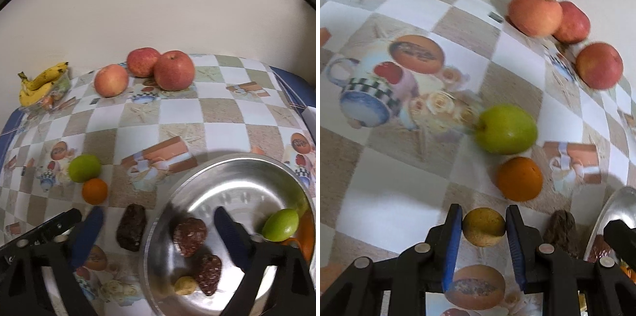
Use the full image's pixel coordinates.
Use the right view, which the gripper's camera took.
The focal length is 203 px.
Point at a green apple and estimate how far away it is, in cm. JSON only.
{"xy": [506, 129], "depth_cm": 13.9}
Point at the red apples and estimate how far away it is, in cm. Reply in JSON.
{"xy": [598, 67], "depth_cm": 23.4}
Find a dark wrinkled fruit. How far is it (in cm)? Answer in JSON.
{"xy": [560, 228], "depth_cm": 15.9}
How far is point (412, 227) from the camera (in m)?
0.127
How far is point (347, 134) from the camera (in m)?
0.121
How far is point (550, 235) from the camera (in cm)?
15.8
